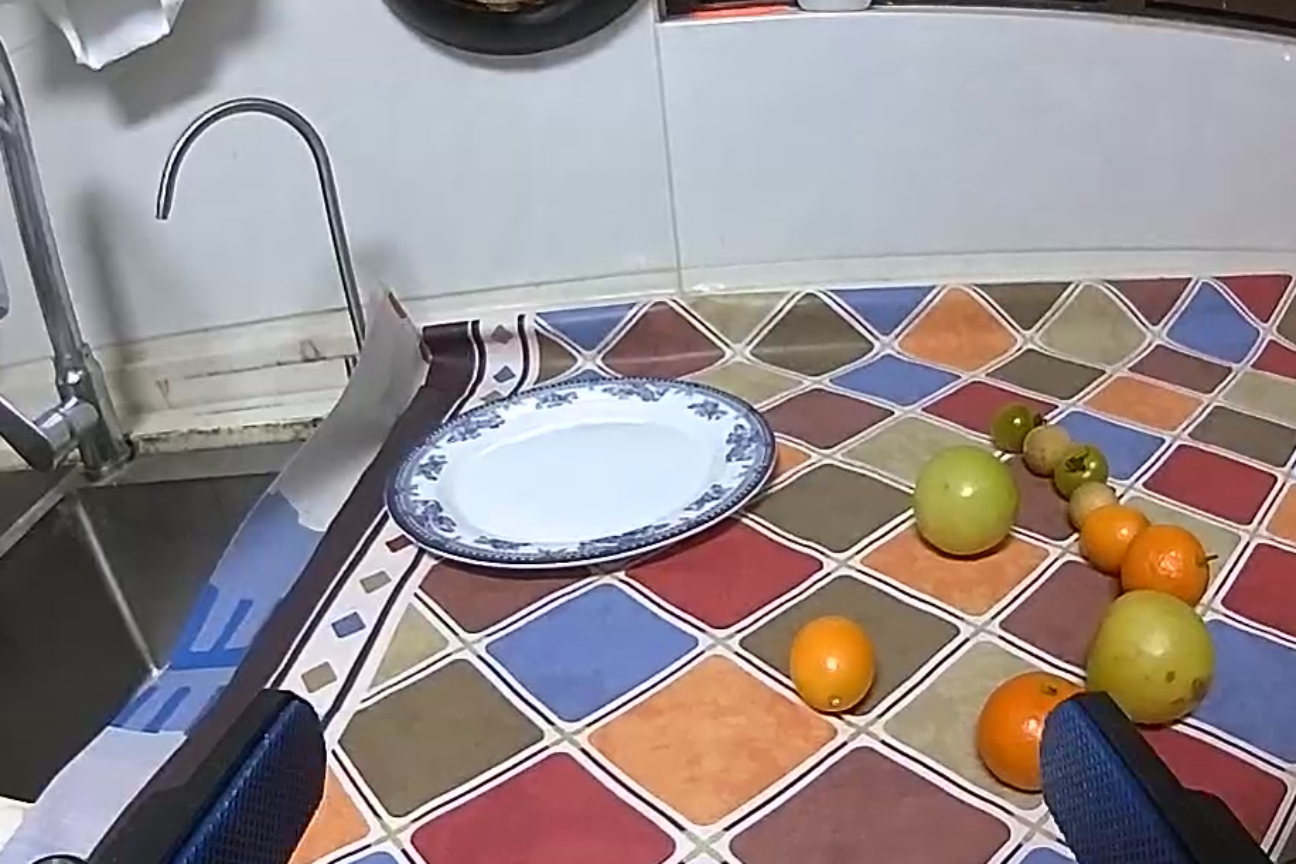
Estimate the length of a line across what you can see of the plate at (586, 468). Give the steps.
Real size ≈ 21.5 cm
Opposite edges: (391, 487), (773, 456)
Apparent size = sqrt((773 - 391)^2 + (487 - 456)^2) = 383 px
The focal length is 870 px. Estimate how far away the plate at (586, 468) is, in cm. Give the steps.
Depth = focal length * real size / apparent size = 870 * 21.5 / 383 = 48.8 cm
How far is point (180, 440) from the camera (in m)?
0.636
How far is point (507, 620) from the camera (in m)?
0.378
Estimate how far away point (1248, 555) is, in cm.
35.7
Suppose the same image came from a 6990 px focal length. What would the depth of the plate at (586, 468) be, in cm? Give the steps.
Depth = focal length * real size / apparent size = 6990 * 21.5 / 383 = 392.4 cm
